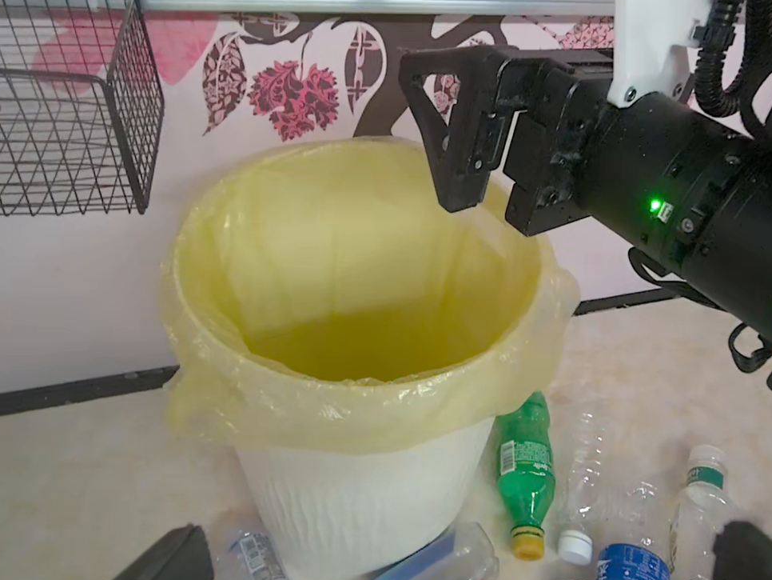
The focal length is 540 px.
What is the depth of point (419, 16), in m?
0.52
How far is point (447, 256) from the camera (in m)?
0.53
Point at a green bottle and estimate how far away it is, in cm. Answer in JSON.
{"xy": [530, 483], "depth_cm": 53.3}
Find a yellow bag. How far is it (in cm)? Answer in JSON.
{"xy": [364, 320], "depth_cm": 59.5}
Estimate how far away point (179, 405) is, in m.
0.34
